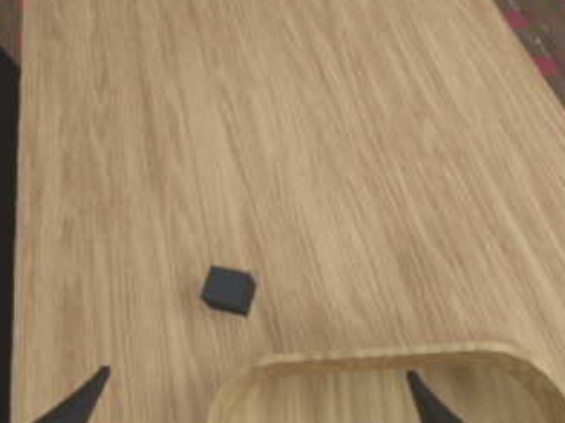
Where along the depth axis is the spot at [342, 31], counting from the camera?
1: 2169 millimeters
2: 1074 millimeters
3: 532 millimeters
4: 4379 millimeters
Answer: 3: 532 millimeters
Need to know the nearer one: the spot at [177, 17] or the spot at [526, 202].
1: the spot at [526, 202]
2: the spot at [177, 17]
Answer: 1: the spot at [526, 202]
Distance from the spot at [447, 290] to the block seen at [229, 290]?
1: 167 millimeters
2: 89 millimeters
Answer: 1: 167 millimeters
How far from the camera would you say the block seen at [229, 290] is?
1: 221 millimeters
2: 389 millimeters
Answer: 2: 389 millimeters
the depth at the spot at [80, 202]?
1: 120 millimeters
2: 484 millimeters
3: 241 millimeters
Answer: 2: 484 millimeters
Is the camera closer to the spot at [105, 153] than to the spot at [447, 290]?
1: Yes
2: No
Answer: 2: No
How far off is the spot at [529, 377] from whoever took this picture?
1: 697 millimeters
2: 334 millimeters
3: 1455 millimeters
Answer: 2: 334 millimeters
